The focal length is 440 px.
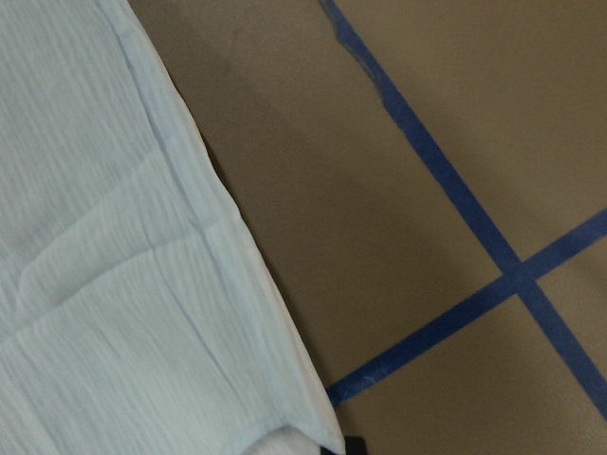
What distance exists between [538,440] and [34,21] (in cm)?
32.2

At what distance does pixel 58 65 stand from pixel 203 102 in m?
0.081

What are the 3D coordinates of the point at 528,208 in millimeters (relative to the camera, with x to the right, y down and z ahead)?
(101, -8, 198)

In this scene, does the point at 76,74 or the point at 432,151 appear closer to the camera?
the point at 432,151

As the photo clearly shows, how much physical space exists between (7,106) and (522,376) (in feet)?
0.945

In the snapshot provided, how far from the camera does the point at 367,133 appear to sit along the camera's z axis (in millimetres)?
209

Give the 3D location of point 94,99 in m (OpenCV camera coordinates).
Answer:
(-0.107, -0.065, 0.224)

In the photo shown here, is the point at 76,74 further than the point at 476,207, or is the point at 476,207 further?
the point at 76,74

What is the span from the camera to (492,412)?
19.5cm

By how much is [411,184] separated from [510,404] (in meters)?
0.108

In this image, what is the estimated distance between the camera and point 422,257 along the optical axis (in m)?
0.203

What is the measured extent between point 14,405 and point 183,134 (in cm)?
15.5

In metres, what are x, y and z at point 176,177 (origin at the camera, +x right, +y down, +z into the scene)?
(-0.063, -0.024, 0.215)

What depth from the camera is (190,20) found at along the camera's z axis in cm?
22.4

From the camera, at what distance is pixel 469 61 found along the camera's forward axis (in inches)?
8.08

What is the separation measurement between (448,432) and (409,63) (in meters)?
0.171

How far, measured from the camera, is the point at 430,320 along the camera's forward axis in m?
0.201

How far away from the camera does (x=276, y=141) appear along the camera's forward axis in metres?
0.215

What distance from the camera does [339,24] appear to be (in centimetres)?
21.4

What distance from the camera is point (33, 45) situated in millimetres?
232
